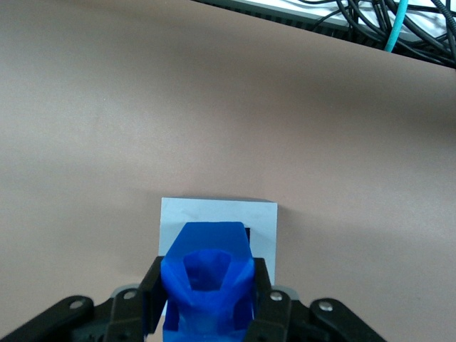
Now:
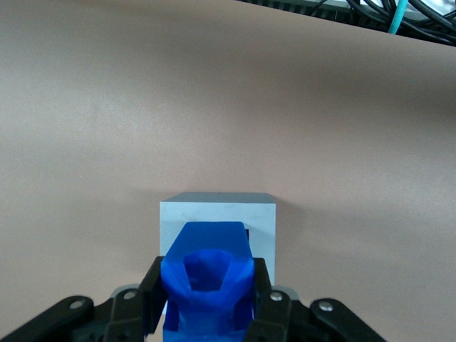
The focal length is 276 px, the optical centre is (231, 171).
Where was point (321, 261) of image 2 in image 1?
[318, 270]
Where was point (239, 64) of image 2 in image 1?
[242, 73]
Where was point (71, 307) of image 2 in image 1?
on the gripper
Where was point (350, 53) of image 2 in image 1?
[348, 67]
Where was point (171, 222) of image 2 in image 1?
[171, 224]
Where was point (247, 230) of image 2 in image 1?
[248, 229]
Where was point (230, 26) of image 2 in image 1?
[235, 37]
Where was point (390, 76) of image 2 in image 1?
[386, 91]
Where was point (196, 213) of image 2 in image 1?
[197, 213]
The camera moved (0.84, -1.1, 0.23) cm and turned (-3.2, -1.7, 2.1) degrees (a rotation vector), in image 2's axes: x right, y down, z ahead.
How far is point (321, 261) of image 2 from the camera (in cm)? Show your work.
Same point in image 1: (318, 270)
Lens distortion: small
Corrected for the turn = (318, 270) rotated by (3.2, 1.7, -2.1) degrees = (329, 250)
Disparity in y = 250 − 261 = -11 px
Pixels from centre = 250 − 171 = 79 px
Depth = (focal length × move down − pixels from centre × move ahead) ÷ disparity = (276 × (-1.1) − 79 × 0.23) ÷ (-11) = (-303.6 − 18.17) ÷ (-11) = -321.77 ÷ (-11) = 29.3 cm
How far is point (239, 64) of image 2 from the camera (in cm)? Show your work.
Same point in image 1: (242, 73)
Lens distortion: small
Corrected for the turn = (242, 73) rotated by (3.2, 1.7, -2.1) degrees = (247, 55)
Disparity in y = 55 − 64 = -9 px, too small to triangulate
Depth ≈ 28.8 cm
